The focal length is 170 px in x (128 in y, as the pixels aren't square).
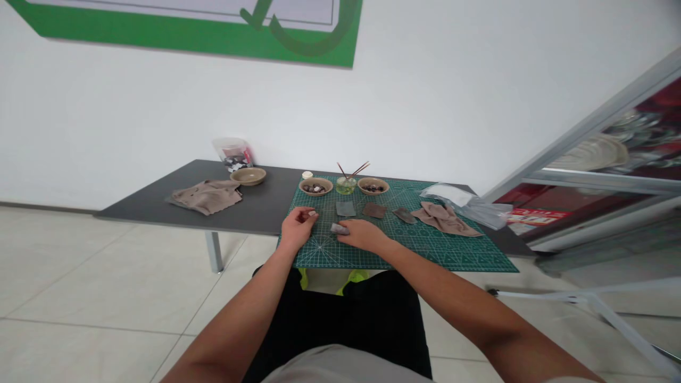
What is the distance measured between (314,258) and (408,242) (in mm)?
254

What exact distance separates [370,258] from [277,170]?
53.0cm

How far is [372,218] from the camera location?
0.508 metres

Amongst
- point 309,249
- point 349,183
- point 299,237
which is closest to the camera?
point 299,237

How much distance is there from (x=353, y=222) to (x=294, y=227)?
138 millimetres

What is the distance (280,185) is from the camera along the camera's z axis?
2.147 ft

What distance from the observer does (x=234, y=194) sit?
53.4cm

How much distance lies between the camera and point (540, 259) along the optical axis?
4.290ft

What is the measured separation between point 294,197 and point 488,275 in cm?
144.9

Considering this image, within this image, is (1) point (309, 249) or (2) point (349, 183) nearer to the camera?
(1) point (309, 249)

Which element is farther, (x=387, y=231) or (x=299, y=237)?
(x=387, y=231)

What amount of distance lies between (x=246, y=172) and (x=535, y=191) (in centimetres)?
219.6

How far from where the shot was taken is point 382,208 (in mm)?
548

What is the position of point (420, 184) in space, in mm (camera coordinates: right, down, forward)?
(349, -42, 697)

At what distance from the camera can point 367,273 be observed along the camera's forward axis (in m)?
0.964

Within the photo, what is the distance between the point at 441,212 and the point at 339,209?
0.321 m

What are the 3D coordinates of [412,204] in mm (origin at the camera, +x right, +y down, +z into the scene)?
(261, 59, 581)

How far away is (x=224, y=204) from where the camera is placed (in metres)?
0.502

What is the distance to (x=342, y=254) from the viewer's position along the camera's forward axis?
16.15 inches

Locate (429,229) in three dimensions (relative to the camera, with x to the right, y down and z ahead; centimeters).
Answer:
(27.5, 14.6, 49.3)

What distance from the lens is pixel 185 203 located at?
481mm

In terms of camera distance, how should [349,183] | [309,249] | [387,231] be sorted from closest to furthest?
[309,249]
[387,231]
[349,183]

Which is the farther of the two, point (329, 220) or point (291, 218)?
point (329, 220)
